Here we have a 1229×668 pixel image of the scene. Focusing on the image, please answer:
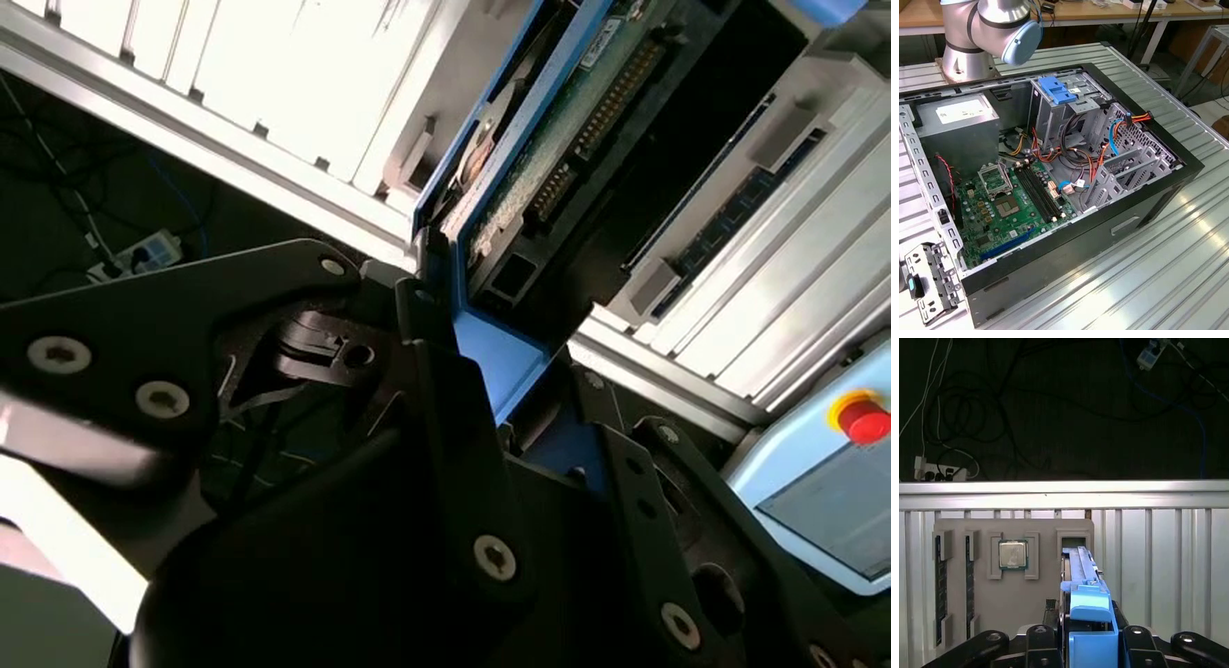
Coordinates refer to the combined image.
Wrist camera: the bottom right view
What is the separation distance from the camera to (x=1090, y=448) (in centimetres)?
119.4

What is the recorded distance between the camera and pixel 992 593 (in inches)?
13.78

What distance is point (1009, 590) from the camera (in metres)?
0.350

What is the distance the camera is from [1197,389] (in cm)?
119.6

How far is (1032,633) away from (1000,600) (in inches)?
10.46

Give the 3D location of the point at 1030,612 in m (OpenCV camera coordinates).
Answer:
(-0.043, 0.143, 0.351)

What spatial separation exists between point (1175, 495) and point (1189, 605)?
149 millimetres

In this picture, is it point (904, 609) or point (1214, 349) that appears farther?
point (1214, 349)

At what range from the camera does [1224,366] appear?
1195 mm

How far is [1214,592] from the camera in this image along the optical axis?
0.360 m

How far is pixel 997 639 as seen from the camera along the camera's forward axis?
0.101 m

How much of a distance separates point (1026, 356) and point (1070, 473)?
21.34 inches

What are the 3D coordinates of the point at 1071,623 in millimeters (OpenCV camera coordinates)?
(4, 54, 121)

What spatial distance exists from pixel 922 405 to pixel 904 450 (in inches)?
8.41

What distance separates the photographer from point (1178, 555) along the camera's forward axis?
1.181 ft

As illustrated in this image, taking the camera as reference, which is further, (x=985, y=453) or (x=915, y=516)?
(x=985, y=453)

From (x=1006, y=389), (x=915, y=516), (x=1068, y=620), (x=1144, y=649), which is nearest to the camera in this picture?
(x=1144, y=649)
